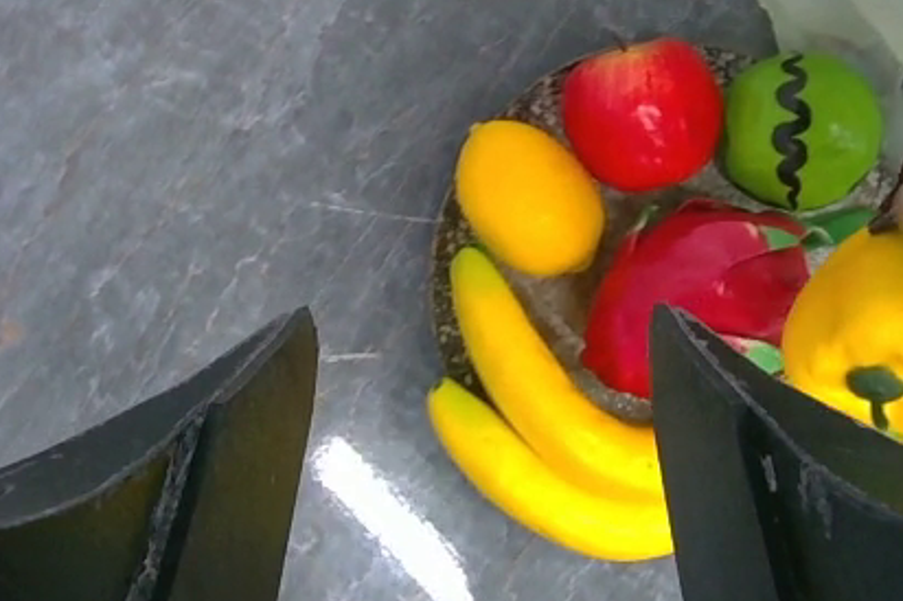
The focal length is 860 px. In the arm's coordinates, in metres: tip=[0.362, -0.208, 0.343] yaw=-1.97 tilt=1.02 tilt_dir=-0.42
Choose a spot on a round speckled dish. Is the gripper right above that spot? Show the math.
Round speckled dish: pixel (557, 303)
Spot straight below the gripper: (469, 336)
Offset right in the image: about 0.049 m
Offset up in the image: about 0.017 m
Image right, in the arm's axes = (cos(yaw), sin(yaw)) = (cos(-1.97), sin(-1.97)) = (-0.389, -0.921)
Image up, in the arm's axes = (-sin(yaw), cos(yaw)) = (0.921, -0.389)
Move = offset right * image right + offset up * image up = 0.049 * (-0.389, -0.921) + 0.017 * (0.921, -0.389) = (-0.003, -0.052) m
Goal = tip + move = (0.362, -0.208) + (-0.003, -0.052) = (0.359, -0.260) m
Distance to move = sqrt((-0.003)^2 + (-0.052)^2) = 0.052 m
Lined up (within 0.02 m)? 0.052 >= 0.02, so no
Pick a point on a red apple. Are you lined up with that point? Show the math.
Red apple: pixel (641, 106)
Spot straight below the gripper: (469, 336)
Offset right in the image: about 0.082 m
Offset up in the image: about 0.109 m
Image right, in the arm's axes = (cos(yaw), sin(yaw)) = (cos(-1.97), sin(-1.97)) = (-0.389, -0.921)
Image up, in the arm's axes = (-sin(yaw), cos(yaw)) = (0.921, -0.389)
Move = offset right * image right + offset up * image up = 0.082 * (-0.389, -0.921) + 0.109 * (0.921, -0.389) = (0.068, -0.118) m
Goal = tip + move = (0.362, -0.208) + (0.068, -0.118) = (0.430, -0.326) m
Distance to move = sqrt(0.068^2 + (-0.118)^2) = 0.136 m
Lined up (within 0.02 m)? 0.136 >= 0.02, so no
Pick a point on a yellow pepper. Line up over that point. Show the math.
Yellow pepper: pixel (884, 343)
Spot straight below the gripper: (469, 336)
Offset right in the image: about 0.144 m
Offset up in the image: about -0.004 m
Image right, in the arm's axes = (cos(yaw), sin(yaw)) = (cos(-1.97), sin(-1.97)) = (-0.389, -0.921)
Image up, in the arm's axes = (-sin(yaw), cos(yaw)) = (0.921, -0.389)
Move = offset right * image right + offset up * image up = 0.144 * (-0.389, -0.921) + (-0.004) * (0.921, -0.389) = (-0.060, -0.131) m
Goal = tip + move = (0.362, -0.208) + (-0.060, -0.131) = (0.302, -0.339) m
Distance to move = sqrt((-0.060)^2 + (-0.131)^2) = 0.144 m
Already lined up (within 0.02 m)? 0.144 >= 0.02, so no
